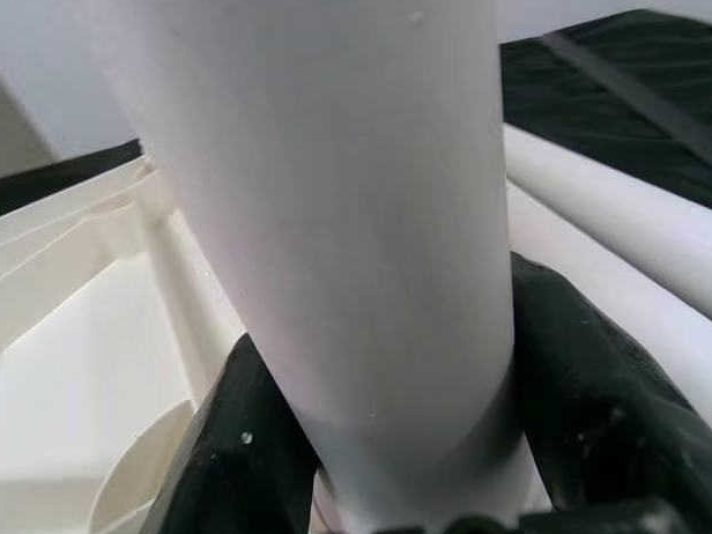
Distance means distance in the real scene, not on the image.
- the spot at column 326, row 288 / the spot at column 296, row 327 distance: 0.6 centimeters
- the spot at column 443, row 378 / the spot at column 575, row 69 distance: 46.3 centimeters
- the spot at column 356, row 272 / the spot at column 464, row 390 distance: 2.2 centimeters
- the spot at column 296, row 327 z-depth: 5.5 centimeters
